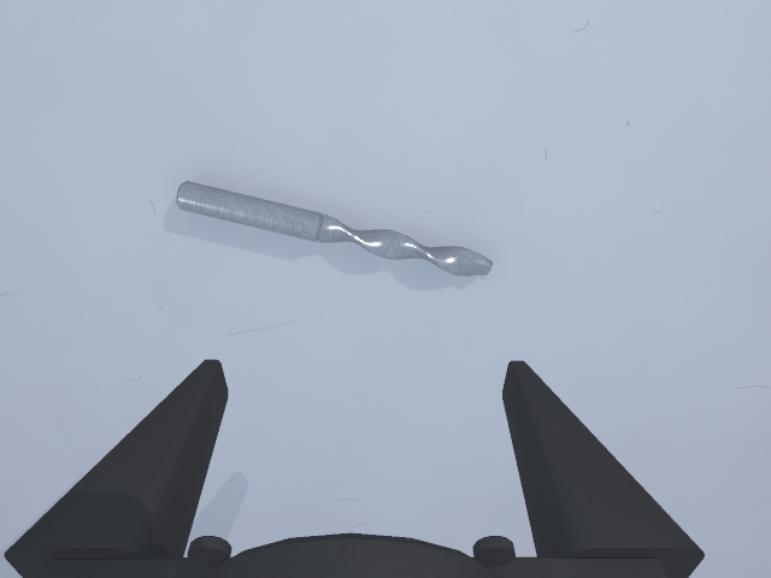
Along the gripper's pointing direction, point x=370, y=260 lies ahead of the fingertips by 84 mm.
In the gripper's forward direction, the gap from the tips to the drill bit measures 81 mm.
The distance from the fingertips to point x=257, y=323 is 109 mm.
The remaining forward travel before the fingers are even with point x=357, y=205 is 89 mm.
